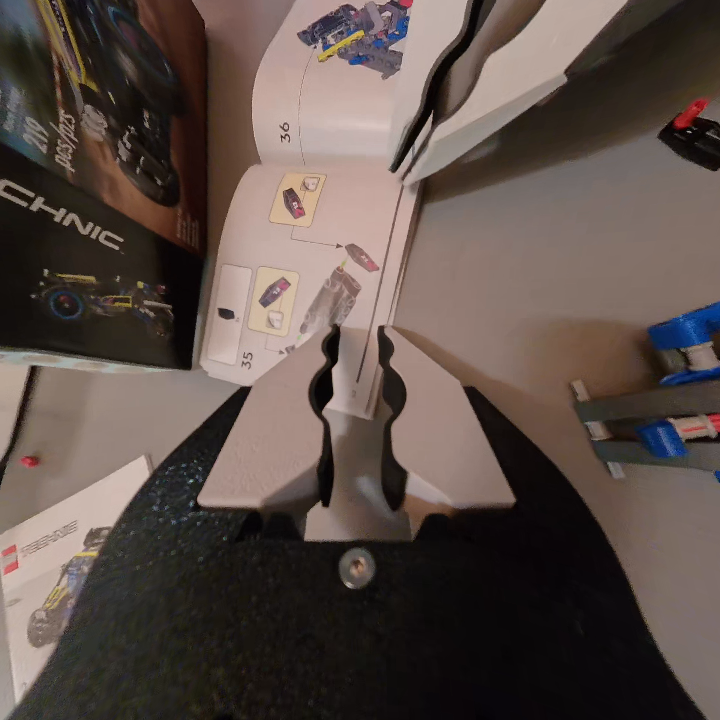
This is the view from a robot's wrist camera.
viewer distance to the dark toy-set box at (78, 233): 0.124 m
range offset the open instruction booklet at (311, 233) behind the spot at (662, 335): 0.059 m
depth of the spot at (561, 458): 0.126 m
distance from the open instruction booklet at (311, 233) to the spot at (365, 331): 0.062 m
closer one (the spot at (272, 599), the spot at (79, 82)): The spot at (272, 599)
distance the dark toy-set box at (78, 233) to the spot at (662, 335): 0.223 m
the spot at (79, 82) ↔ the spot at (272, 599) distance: 0.205 m
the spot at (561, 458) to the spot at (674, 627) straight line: 0.065 m
